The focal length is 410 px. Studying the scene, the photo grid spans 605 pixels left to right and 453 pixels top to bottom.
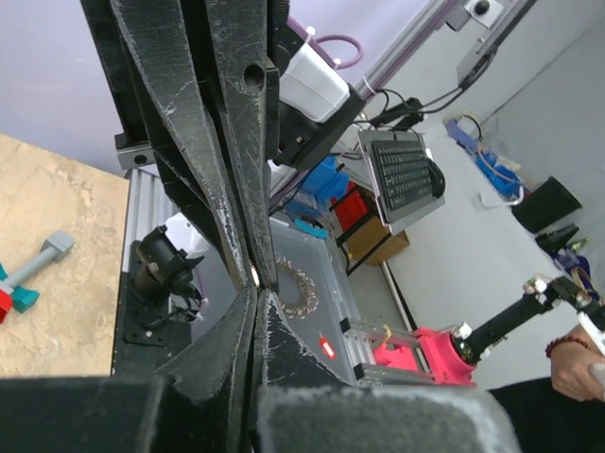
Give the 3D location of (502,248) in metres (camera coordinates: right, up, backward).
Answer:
(1.197, -0.134, -2.500)

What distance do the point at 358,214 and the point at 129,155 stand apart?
7.609 feet

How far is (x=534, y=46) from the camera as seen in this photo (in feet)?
8.864

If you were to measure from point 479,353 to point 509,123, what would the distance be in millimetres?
2414

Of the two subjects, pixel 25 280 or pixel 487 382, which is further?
pixel 487 382

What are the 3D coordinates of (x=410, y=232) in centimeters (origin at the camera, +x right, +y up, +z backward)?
(78.5, -4.6, -301.7)

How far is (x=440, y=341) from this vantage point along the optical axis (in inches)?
41.73

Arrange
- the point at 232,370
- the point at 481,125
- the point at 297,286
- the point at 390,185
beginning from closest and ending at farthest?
the point at 232,370 < the point at 390,185 < the point at 297,286 < the point at 481,125

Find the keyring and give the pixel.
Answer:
(254, 276)

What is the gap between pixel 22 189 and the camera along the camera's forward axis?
0.644 m

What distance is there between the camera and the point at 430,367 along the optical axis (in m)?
1.045

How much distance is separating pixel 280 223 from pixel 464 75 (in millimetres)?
571

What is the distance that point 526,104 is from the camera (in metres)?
2.900

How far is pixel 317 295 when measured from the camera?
3.161ft

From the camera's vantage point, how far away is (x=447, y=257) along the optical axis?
274.6 centimetres

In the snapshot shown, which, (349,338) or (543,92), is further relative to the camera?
(543,92)

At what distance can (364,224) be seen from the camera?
2.390m

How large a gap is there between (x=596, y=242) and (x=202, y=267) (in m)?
2.416
